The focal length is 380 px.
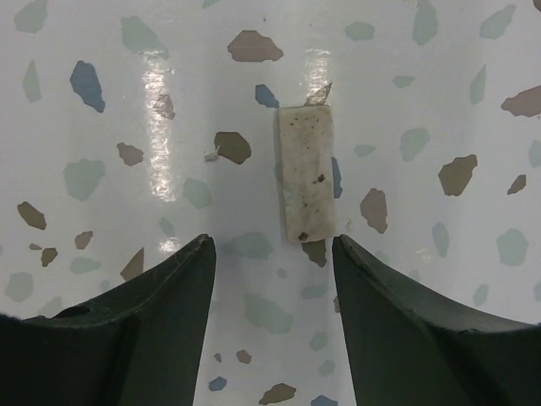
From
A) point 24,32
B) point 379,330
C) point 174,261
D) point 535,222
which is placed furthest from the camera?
point 535,222

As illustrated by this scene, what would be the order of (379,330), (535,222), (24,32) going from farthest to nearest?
(535,222), (24,32), (379,330)

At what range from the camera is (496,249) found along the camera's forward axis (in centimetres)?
17.2

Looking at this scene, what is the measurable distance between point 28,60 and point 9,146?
3.6 cm

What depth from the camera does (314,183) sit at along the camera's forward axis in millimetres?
148

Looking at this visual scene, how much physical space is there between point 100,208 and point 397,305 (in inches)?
5.12

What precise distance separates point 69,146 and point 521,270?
0.690 ft

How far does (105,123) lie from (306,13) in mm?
90

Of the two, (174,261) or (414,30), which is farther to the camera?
(414,30)

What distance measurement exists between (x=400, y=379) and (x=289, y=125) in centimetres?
9.7

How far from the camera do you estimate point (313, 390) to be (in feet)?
0.624

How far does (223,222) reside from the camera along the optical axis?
0.537 ft

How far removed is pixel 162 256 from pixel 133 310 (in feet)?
0.307

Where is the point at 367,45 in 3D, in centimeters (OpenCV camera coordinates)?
(3.8, -6.2, 14.5)

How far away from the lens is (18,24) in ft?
0.456

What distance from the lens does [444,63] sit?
0.148m

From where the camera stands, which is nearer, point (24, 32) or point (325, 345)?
point (24, 32)

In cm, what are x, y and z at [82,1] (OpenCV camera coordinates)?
(-7.0, -7.5, 13.8)

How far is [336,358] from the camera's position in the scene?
185mm

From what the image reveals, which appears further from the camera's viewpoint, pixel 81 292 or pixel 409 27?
pixel 81 292

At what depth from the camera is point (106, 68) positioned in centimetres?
14.5

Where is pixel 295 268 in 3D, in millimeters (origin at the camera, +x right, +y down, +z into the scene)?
(11, 30, 171)

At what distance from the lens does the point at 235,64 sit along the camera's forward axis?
14.6 centimetres
